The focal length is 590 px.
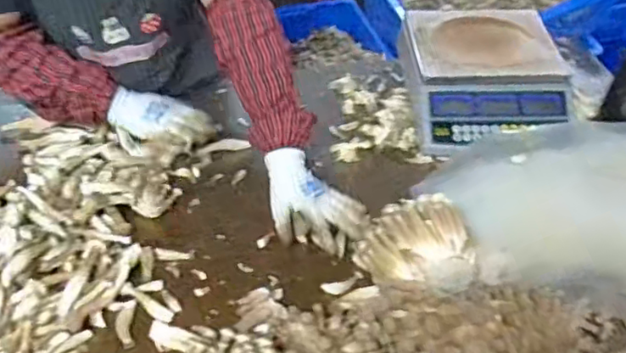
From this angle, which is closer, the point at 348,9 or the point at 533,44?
the point at 533,44

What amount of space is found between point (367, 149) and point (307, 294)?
272 mm

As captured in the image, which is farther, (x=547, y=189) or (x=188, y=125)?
(x=188, y=125)

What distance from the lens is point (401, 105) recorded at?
1.04 meters

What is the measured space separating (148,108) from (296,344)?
49.0 centimetres

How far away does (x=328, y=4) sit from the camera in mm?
1656

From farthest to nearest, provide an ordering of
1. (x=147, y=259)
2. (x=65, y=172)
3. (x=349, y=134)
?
(x=349, y=134) → (x=65, y=172) → (x=147, y=259)

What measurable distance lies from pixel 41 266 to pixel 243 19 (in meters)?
0.44

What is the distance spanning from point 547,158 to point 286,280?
43.0cm

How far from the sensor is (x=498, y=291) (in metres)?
0.72

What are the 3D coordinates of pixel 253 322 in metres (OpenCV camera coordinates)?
(-0.075, 0.183, 0.739)

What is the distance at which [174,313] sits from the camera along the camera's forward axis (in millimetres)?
772

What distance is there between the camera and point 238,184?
36.74 inches

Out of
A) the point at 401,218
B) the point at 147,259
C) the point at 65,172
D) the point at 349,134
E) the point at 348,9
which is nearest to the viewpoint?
the point at 401,218

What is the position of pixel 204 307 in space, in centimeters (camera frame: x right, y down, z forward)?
(-14.5, 17.5, 78.4)

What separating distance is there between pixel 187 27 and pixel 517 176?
0.56 metres

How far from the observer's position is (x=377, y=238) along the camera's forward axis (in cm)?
74.3

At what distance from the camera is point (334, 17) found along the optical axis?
5.442ft

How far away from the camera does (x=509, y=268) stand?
0.77m

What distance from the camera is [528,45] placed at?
1040 millimetres

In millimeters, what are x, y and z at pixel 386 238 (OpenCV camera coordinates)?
(92, 78, 736)

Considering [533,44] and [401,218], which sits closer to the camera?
[401,218]

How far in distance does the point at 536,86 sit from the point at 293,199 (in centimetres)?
45.2
